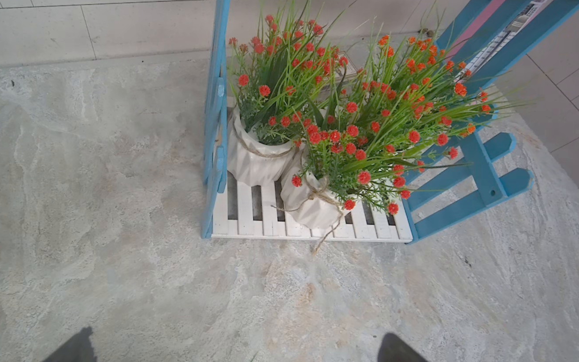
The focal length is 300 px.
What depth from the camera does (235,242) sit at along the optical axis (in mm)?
366

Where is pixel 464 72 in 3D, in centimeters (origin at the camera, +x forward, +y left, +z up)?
(35.2, -18.3, 11.0)

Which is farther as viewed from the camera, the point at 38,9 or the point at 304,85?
the point at 38,9

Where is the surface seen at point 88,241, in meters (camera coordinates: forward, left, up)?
(0.309, 0.232, -0.066)

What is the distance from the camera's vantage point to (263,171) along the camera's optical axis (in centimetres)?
36.2

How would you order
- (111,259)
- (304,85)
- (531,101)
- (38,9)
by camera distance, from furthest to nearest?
1. (531,101)
2. (38,9)
3. (111,259)
4. (304,85)

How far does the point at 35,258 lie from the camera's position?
0.28 m

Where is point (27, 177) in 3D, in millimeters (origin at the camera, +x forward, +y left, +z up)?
(313, 320, 3)

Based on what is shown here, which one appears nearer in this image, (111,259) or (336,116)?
(336,116)

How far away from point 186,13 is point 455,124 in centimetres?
40.2

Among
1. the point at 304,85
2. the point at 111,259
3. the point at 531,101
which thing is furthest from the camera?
the point at 531,101

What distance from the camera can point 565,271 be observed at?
1.674ft

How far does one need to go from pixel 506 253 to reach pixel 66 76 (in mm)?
688

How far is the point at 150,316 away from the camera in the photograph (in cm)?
30.2

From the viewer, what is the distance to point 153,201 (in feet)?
1.15

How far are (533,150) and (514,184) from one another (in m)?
0.37

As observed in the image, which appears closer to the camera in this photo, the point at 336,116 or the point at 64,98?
the point at 336,116

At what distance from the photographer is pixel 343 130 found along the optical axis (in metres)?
0.28

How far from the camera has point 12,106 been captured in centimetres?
34.2

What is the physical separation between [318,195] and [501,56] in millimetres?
224

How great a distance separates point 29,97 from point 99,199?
0.18 metres

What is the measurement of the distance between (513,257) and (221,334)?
428mm

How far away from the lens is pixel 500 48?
356 mm
